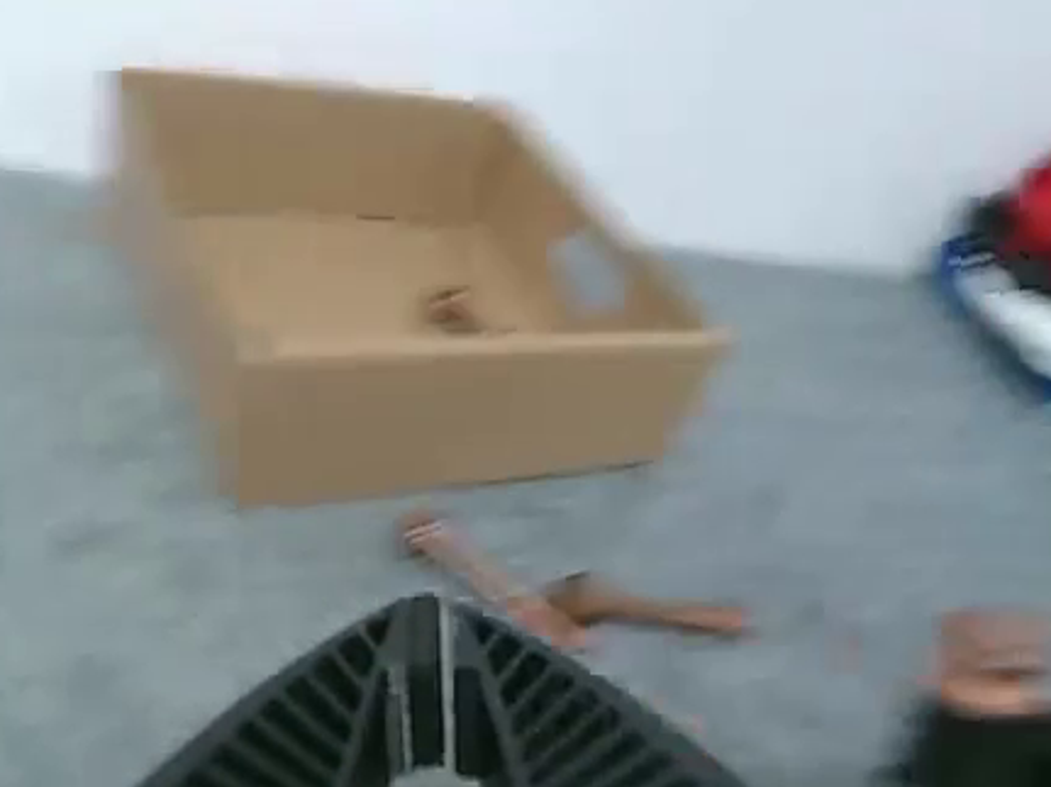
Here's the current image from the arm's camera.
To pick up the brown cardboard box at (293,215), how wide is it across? About 0.210 meters.
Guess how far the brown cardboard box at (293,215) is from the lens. About 0.513 meters.
